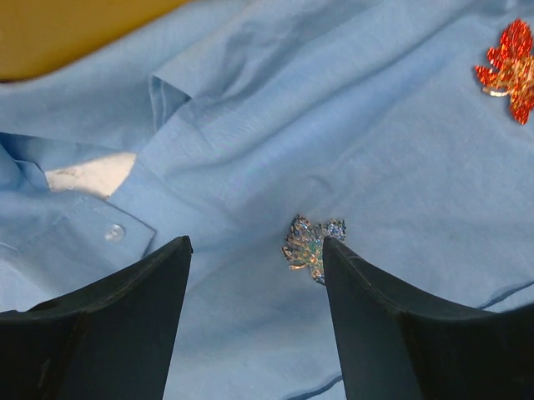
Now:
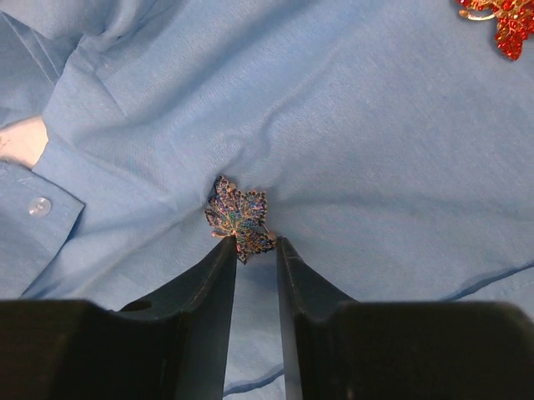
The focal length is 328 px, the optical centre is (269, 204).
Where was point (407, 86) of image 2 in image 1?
[448, 139]
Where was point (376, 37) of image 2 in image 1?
[425, 102]
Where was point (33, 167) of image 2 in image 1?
[107, 197]
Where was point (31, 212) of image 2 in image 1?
[106, 237]
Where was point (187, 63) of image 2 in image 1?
[276, 116]
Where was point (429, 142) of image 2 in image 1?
[465, 181]
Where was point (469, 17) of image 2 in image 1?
[491, 92]
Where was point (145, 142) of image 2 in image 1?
[227, 178]
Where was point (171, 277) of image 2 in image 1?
[241, 295]
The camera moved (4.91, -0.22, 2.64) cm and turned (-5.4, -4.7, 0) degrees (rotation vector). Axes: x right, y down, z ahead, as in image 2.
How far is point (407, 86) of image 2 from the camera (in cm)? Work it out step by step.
Match in image 1: (448, 139)
Lens distortion: small
With the camera's turn undone = (448, 139) rotated by (5.4, 4.7, 0) degrees = (490, 102)
Parallax in x = 490 - 407 = 83 px
Pixels from centre = 490 - 269 = 221 px
Depth = (focal length · move right - pixels from centre · move ahead) / parallax = (328 · 4.91 - 221 · 2.64) / 83 = (1610.48 - 583.44) / 83 = 1027.04 / 83 = 12.4 cm
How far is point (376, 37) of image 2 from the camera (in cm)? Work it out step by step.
Match in image 1: (425, 102)
Lens distortion: small
With the camera's turn undone = (425, 102) rotated by (5.4, 4.7, 0) degrees = (466, 61)
Parallax in x = 466 - 376 = 90 px
Pixels from centre = 466 - 269 = 197 px
Depth = (focal length · move right - pixels from centre · move ahead) / parallax = (328 · 4.91 - 197 · 2.64) / 90 = (1610.48 - 520.08) / 90 = 1090.4 / 90 = 12.1 cm
